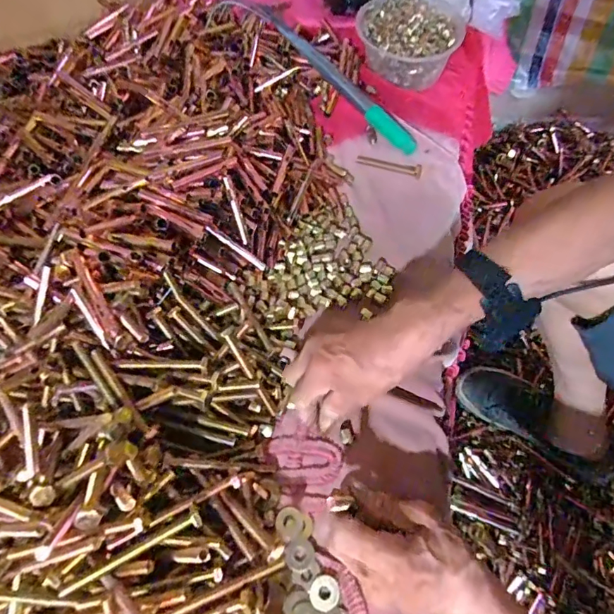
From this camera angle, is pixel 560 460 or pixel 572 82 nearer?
pixel 560 460

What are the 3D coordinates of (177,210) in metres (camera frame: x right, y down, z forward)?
(-0.144, -0.111, 0.525)

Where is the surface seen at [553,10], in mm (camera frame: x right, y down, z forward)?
(532, -639, 884)

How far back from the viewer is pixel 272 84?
2.246 ft

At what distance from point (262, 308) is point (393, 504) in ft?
0.806

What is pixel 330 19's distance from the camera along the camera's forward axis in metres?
0.758

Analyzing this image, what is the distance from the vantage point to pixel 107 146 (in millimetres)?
588

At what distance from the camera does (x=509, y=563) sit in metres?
0.698

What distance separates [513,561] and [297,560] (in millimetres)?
445

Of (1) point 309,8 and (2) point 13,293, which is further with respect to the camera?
(1) point 309,8

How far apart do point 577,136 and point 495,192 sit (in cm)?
29.5

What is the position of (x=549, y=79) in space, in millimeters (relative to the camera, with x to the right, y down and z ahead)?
(563, -528, 969)

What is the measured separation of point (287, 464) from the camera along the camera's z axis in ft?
1.528

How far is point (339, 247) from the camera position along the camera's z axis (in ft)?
1.876

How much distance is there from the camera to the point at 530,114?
1.109 meters

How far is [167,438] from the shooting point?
46.3 cm

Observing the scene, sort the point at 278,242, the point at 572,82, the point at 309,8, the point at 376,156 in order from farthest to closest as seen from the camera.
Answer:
1. the point at 572,82
2. the point at 309,8
3. the point at 376,156
4. the point at 278,242

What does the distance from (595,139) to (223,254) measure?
984 millimetres

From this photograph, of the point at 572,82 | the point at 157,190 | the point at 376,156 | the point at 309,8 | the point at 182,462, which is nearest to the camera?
the point at 182,462

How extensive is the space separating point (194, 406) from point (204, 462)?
0.198ft

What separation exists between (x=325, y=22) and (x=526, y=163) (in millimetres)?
582

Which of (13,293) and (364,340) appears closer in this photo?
(364,340)

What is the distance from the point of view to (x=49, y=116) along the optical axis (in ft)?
2.121
